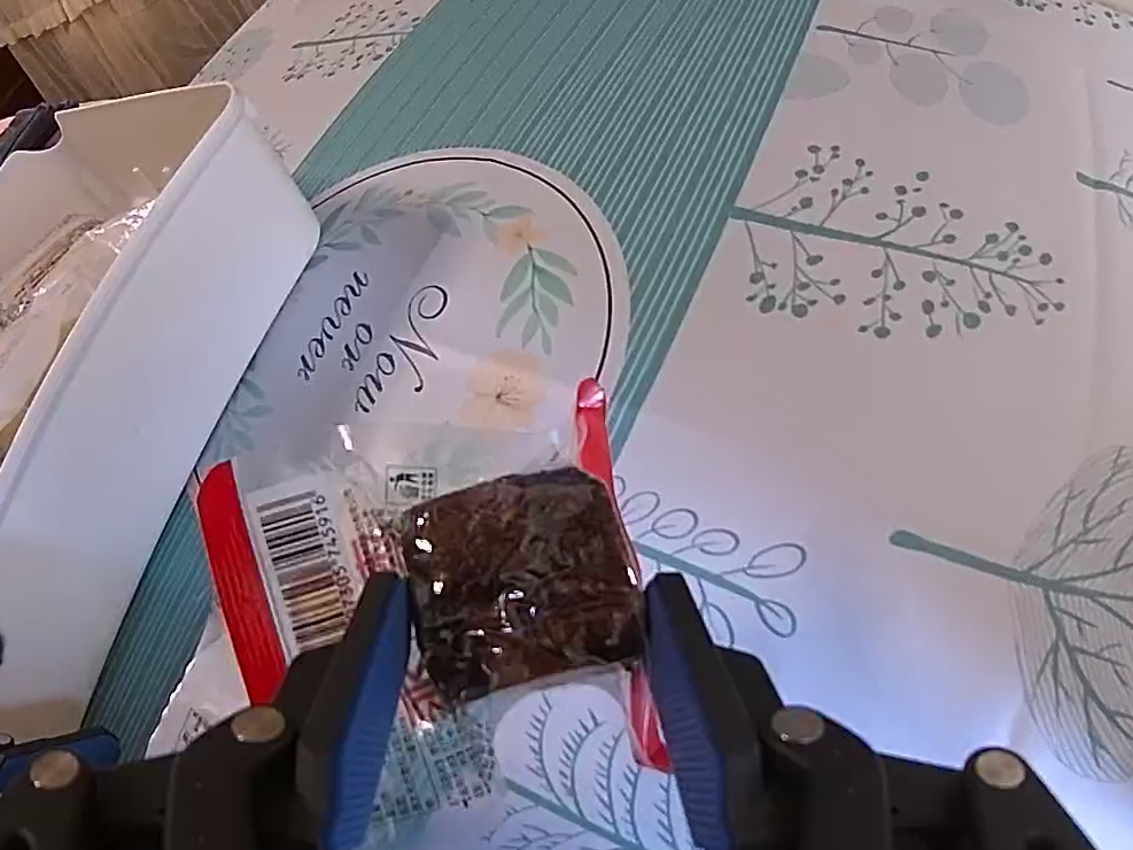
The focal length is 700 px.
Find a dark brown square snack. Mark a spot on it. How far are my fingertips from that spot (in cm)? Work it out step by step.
Where the fingertips would meet: at (531, 601), depth: about 12.9 cm
Dark brown square snack: at (519, 568), depth: about 11.9 cm
Ahead = object depth - fingertip depth = 11.9 - 12.9 = -1.0 cm
Right of the fingertips: about -0.2 cm
Down from the fingertips: about -0.9 cm
Straight-line distance = sqrt(ahead^2 + right^2 + down^2) = sqrt((-1.0)^2 + (-0.2)^2 + (-0.9)^2) = 1.4 cm
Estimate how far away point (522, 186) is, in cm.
28.5
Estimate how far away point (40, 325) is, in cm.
21.0
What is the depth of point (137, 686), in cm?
23.9
